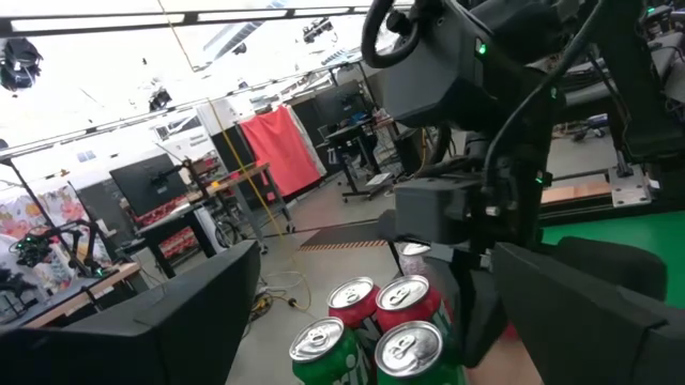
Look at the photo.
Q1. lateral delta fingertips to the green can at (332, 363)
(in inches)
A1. left by 0.9

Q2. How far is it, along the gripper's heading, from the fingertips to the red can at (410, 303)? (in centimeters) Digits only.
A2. 16.4

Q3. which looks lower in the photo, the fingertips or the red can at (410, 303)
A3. the red can at (410, 303)

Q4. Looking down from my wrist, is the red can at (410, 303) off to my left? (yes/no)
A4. no

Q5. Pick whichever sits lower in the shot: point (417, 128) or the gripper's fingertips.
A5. the gripper's fingertips

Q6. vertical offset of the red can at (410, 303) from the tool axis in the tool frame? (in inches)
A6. down by 5.6

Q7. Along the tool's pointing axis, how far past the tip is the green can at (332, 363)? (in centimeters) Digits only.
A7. 13.2

